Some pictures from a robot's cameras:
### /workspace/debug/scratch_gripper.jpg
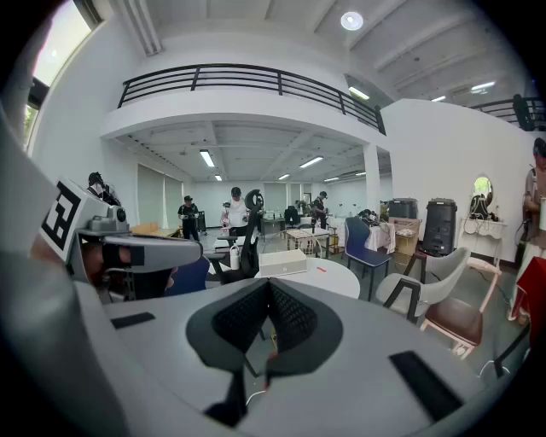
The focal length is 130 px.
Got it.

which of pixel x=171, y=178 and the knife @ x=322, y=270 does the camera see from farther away Pixel x=171, y=178
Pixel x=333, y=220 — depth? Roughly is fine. 306 cm
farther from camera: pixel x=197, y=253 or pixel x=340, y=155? Pixel x=340, y=155
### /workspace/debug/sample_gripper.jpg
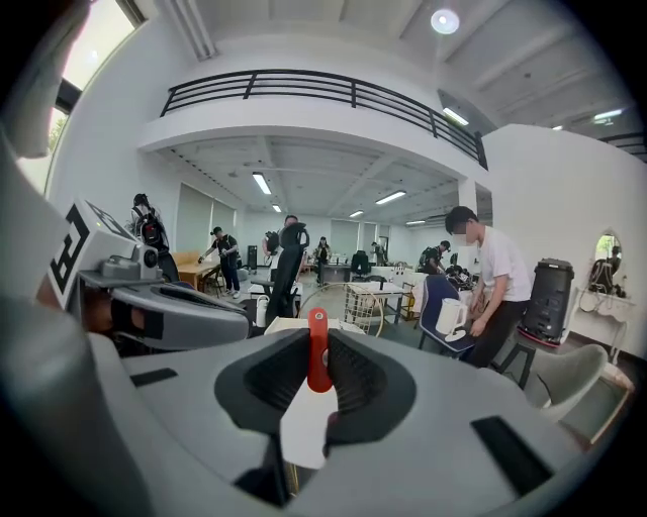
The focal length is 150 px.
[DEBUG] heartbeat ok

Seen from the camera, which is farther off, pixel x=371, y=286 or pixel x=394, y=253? Pixel x=394, y=253
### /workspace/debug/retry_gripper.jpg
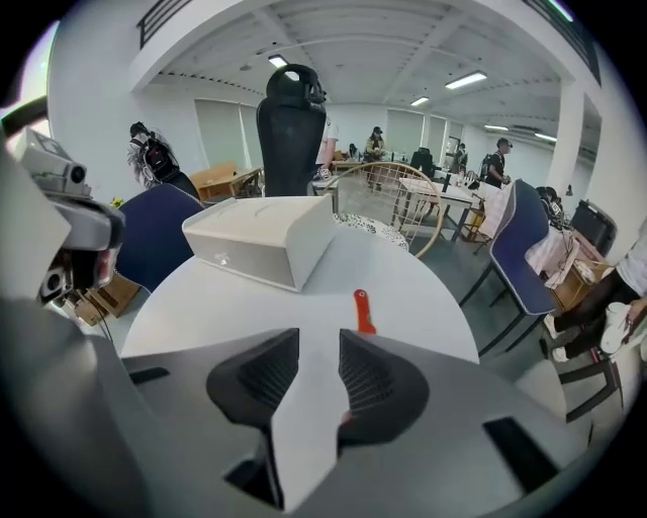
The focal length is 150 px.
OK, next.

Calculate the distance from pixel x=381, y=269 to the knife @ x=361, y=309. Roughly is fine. 7 cm
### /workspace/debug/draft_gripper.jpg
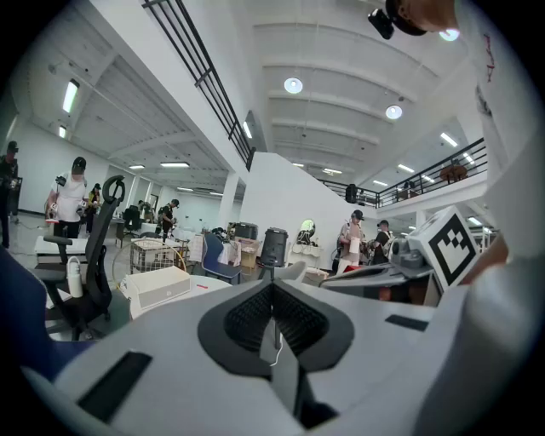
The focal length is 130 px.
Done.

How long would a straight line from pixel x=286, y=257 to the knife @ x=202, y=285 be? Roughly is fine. 324 cm
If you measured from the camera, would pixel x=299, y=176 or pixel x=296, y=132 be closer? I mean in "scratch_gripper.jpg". Pixel x=296, y=132
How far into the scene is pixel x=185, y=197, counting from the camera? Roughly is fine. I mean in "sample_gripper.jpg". 280 cm
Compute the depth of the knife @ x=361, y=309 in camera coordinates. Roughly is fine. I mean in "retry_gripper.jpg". 16 cm
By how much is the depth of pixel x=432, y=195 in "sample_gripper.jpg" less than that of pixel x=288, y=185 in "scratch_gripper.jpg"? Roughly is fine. 200 cm
